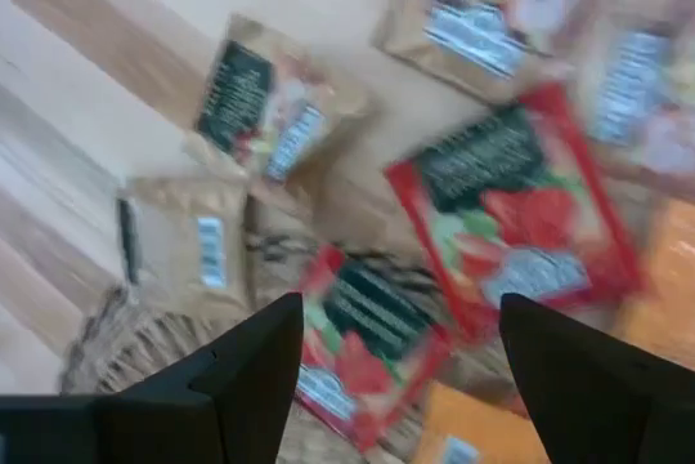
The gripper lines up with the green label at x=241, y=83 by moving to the left.
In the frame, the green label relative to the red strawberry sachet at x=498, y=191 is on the left.
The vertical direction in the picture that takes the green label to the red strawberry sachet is down.
